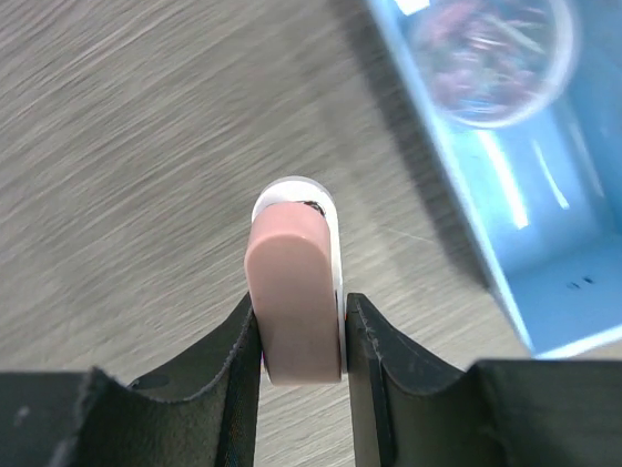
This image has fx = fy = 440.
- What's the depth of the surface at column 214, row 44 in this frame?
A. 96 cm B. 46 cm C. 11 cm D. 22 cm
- D.
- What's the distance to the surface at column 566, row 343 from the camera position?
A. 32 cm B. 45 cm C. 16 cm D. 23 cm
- C.
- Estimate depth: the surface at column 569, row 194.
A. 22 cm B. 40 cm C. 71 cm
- A.
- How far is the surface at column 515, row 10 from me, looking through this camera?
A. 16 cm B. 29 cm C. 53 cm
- A.
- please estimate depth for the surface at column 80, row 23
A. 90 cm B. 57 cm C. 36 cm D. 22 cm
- D.
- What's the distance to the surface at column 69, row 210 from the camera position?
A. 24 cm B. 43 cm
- A.
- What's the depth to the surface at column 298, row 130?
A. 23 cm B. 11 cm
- A.
